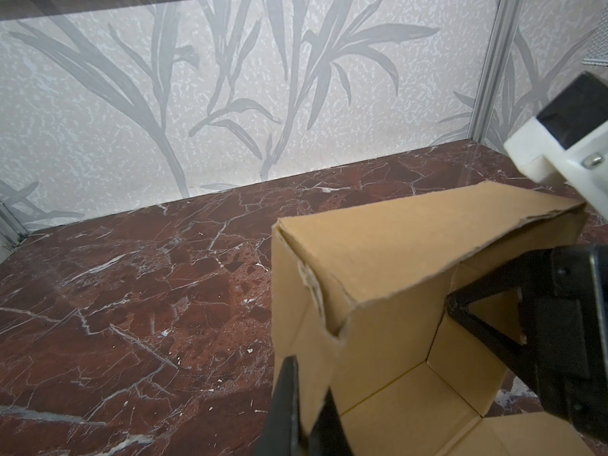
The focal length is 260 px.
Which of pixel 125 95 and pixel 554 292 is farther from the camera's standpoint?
pixel 125 95

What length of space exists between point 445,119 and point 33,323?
3.098ft

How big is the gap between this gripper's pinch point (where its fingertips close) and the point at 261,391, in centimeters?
21.5

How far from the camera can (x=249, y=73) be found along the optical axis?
55.3 cm

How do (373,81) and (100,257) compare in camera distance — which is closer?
(100,257)

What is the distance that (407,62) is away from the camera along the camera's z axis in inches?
23.90

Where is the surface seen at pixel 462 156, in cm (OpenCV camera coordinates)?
(38.8, -16.4, 62.4)

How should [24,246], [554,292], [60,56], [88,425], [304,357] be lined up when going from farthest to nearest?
[24,246] > [60,56] > [88,425] > [554,292] > [304,357]

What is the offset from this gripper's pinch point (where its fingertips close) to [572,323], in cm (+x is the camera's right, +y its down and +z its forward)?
(11.2, -1.3, 1.2)

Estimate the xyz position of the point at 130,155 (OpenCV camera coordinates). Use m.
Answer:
(-0.399, -0.155, 0.588)

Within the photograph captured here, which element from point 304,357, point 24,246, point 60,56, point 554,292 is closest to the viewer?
point 304,357

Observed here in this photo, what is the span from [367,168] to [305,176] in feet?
0.508

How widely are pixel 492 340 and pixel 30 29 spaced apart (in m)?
0.764

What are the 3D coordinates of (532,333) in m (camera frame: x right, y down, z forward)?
(0.112, 0.048, 0.125)

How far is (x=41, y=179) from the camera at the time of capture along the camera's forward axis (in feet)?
1.878

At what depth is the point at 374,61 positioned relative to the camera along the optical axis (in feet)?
1.939

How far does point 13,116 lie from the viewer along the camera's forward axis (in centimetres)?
50.3

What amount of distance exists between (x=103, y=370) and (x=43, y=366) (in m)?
0.088

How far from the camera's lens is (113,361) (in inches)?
12.58

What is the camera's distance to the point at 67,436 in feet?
0.860

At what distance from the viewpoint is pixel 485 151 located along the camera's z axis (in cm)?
63.0

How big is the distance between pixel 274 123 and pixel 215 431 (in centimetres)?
55.8

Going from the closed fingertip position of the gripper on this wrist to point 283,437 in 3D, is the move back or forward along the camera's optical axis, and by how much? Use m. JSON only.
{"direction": "back", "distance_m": 0.034}

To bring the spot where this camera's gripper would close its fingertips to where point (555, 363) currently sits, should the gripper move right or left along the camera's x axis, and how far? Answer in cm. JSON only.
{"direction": "right", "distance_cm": 11.0}

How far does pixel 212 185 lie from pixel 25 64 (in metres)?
0.377

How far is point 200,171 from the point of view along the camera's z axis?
0.639m
